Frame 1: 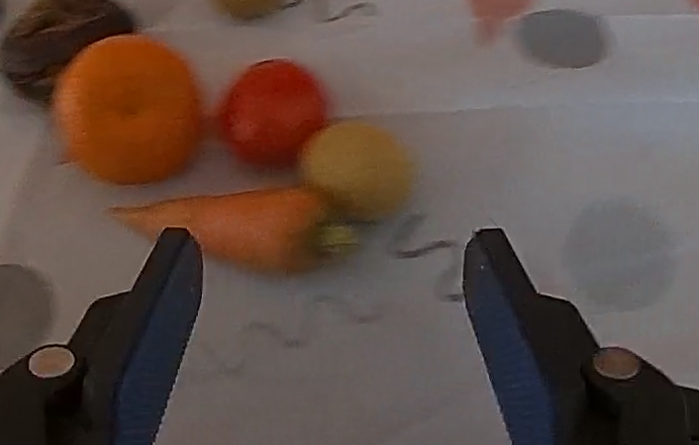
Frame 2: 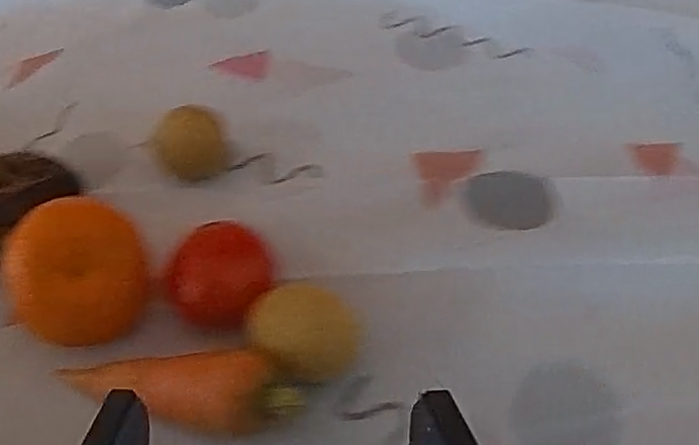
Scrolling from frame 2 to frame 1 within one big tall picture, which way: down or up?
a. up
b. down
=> b
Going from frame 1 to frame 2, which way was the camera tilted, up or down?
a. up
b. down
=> a
